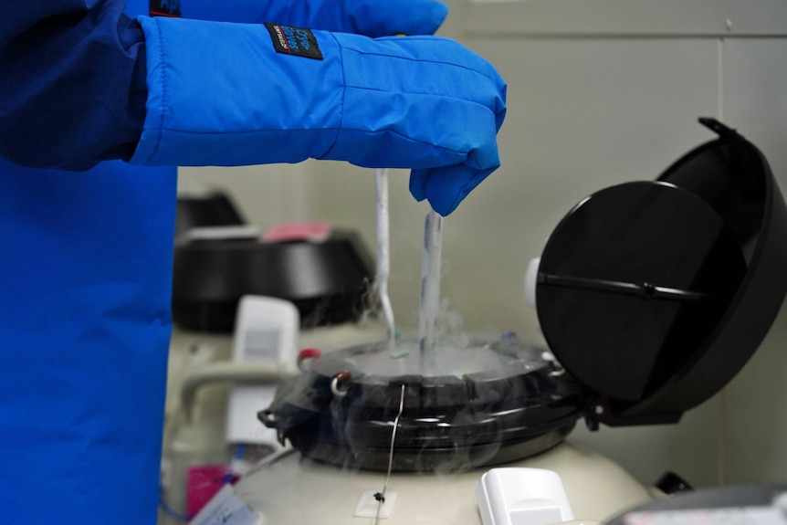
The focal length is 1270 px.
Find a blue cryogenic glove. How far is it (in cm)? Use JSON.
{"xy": [322, 102], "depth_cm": 120.2}
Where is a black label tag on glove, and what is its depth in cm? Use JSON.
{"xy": [294, 41], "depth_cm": 122.3}
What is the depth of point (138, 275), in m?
1.393
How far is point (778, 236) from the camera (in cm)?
129.0
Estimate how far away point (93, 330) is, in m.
1.342
